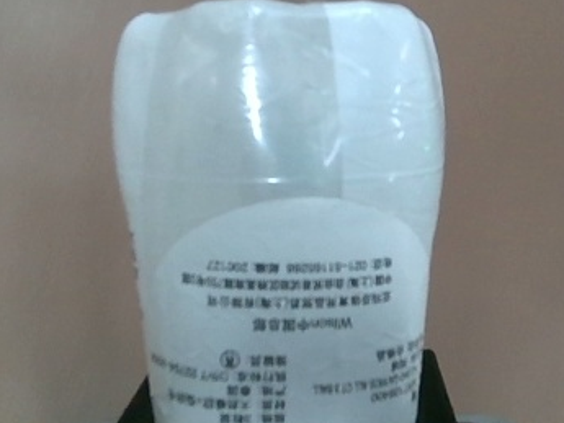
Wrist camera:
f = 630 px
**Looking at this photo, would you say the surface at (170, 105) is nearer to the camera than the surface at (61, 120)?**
Yep

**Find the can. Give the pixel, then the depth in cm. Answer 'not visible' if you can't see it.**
(280, 180), 11.6 centimetres

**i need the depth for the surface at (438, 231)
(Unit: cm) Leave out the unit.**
29.5

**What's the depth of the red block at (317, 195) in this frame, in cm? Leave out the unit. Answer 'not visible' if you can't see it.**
not visible

